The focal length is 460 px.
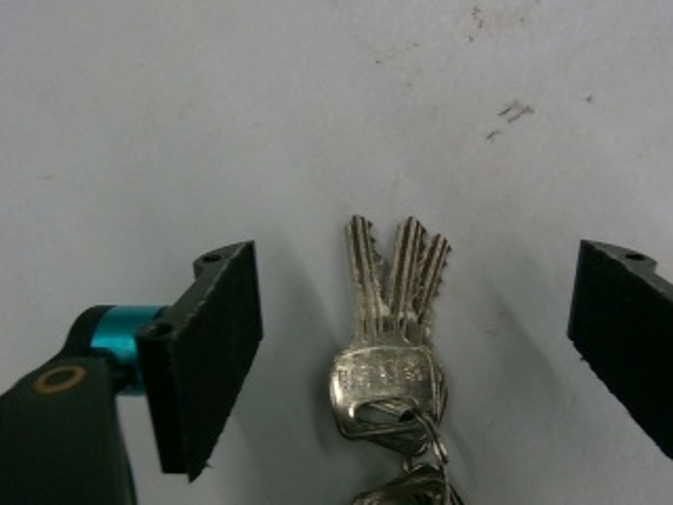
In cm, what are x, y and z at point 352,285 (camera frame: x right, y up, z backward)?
(0.4, -0.8, -11.5)

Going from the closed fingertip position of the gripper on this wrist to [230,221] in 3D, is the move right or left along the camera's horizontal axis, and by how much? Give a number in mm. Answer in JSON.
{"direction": "left", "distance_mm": 45}

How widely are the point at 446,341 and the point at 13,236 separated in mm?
119

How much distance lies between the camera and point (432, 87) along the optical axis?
0.422 feet

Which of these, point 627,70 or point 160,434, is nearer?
point 160,434

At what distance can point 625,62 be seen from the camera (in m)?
0.125

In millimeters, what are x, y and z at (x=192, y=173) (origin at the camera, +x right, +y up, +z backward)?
(-39, 22, -129)

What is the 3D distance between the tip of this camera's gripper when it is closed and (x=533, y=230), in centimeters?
3.6

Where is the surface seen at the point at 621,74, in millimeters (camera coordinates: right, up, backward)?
(81, 51, -124)

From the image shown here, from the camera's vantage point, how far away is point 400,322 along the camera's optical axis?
10.7 centimetres

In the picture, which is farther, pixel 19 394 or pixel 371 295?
pixel 371 295

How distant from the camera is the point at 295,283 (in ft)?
0.386

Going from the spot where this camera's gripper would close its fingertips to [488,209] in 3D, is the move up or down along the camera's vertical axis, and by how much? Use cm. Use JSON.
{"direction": "up", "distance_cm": 1.8}

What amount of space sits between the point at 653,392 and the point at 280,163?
3.91 inches

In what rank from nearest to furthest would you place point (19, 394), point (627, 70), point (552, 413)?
point (19, 394) → point (552, 413) → point (627, 70)

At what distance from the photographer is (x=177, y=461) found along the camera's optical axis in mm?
66

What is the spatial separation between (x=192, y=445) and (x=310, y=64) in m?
0.108

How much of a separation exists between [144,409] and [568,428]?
93 millimetres

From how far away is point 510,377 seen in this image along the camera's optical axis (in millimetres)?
106

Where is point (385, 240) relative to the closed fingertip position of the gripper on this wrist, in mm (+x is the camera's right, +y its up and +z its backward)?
(-4, 9, -6)

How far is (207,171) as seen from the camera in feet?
0.422

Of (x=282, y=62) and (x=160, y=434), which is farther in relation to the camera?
(x=282, y=62)

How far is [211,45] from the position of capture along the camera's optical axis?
140mm

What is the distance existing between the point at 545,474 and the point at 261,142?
110 mm

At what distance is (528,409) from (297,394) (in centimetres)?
5.4

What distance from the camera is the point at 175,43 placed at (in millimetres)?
142

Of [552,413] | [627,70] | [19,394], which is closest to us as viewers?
[19,394]
